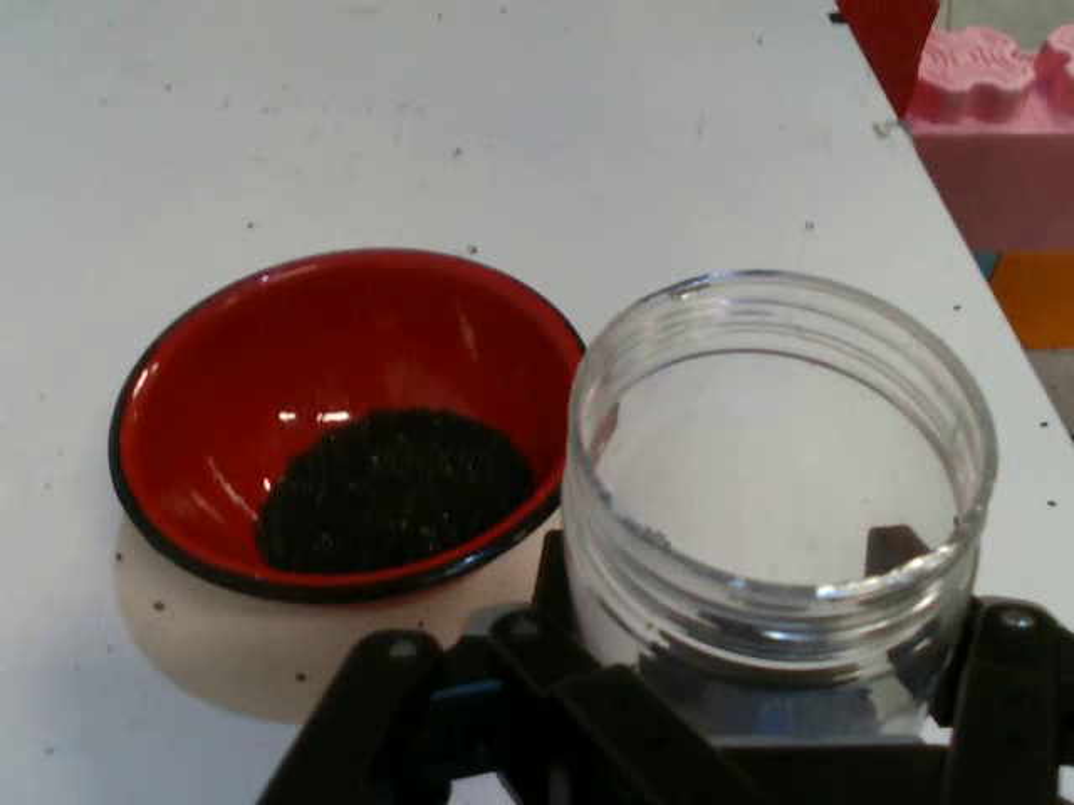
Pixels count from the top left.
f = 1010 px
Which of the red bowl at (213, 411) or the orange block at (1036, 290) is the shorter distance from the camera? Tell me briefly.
The red bowl, it seems.
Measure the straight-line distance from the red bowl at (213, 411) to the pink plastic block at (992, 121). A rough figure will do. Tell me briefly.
Close to 35 inches.
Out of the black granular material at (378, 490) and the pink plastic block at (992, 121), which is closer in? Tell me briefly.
Going with the black granular material.
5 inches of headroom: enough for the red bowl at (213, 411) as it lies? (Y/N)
Y
